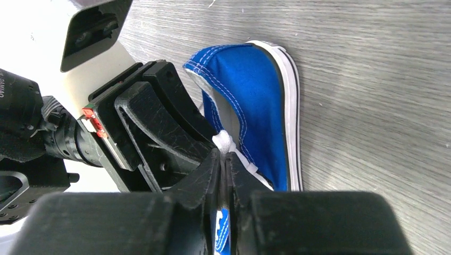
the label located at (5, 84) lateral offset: 14.0cm to the left
